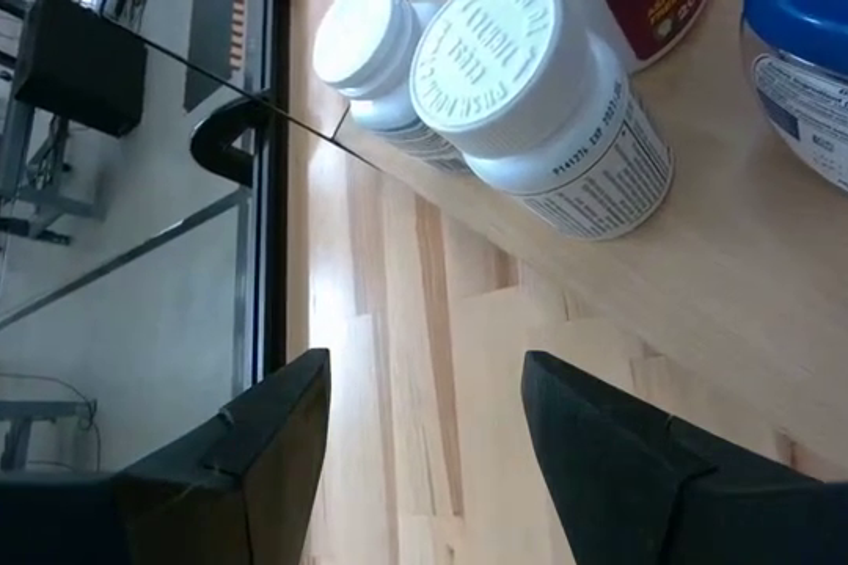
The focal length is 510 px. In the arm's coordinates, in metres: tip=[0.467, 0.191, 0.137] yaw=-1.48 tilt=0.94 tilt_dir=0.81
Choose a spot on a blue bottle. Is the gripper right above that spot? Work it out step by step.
Blue bottle: pixel (826, 79)
Where the gripper would land: (614, 401)
Gap right in the picture ≈ 0.075 m
Gap up in the picture ≈ 0.054 m
Picture right, in the arm's axes = (cos(yaw), sin(yaw)) = (cos(-1.48), sin(-1.48)) = (0.091, -0.996)
Picture up, in the arm's axes = (-sin(yaw), cos(yaw)) = (0.996, 0.091)
Move = gap right * picture right + gap up * picture up = 0.075 * (0.091, -0.996) + 0.054 * (0.996, 0.091) = (0.061, -0.070) m
New position = tip + move = (0.467, 0.191) + (0.061, -0.070) = (0.528, 0.121) m
Distance to move = sqrt(0.061^2 + (-0.070)^2) = 0.093 m
Lined up (within 0.02 m)? 0.093 >= 0.02, so no
